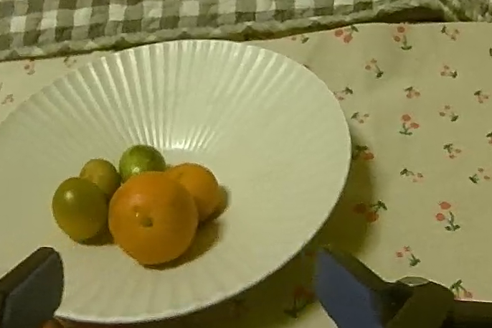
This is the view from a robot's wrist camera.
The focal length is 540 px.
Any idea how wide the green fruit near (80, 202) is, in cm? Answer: 3.1 centimetres
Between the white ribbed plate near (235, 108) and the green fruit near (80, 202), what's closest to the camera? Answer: the green fruit
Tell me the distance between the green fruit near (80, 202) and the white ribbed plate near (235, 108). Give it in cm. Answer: 11.4 centimetres
